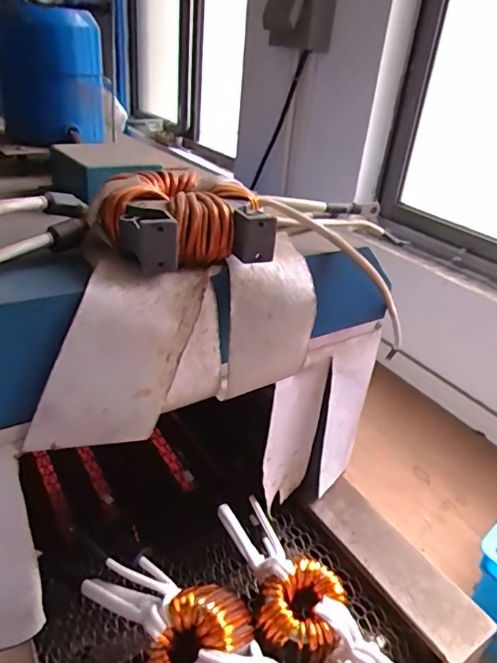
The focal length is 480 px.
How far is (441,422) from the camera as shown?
1120 millimetres

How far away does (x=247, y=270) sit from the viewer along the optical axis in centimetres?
37.8

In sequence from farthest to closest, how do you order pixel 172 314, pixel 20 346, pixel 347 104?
pixel 347 104 > pixel 172 314 > pixel 20 346

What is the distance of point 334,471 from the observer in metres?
0.587

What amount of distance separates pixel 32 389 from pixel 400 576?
0.422 metres

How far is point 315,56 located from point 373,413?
111.5 centimetres

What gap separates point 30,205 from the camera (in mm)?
317

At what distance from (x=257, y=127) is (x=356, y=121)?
528 mm

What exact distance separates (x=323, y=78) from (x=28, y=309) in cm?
143.8

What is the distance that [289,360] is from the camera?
40.4 cm

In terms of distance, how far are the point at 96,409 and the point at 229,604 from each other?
207 mm

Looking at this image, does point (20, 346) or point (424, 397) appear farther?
point (424, 397)

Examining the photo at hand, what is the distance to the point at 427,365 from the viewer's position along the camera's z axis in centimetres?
114.7

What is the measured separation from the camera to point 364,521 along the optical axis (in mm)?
559

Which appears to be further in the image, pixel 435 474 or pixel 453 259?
pixel 453 259

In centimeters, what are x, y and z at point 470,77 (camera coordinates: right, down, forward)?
(59.4, -67.9, 126.9)

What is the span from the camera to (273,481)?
53.2 centimetres

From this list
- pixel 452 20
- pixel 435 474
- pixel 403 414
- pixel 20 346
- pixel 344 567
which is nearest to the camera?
pixel 20 346

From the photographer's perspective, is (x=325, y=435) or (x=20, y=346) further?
(x=325, y=435)

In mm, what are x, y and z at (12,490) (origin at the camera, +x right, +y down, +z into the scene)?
(-161, 108, 334)

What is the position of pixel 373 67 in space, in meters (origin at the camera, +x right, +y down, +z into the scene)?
(0.345, -0.728, 1.317)

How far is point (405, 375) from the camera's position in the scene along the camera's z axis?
1.192 metres

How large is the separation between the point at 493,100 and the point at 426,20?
0.935 ft
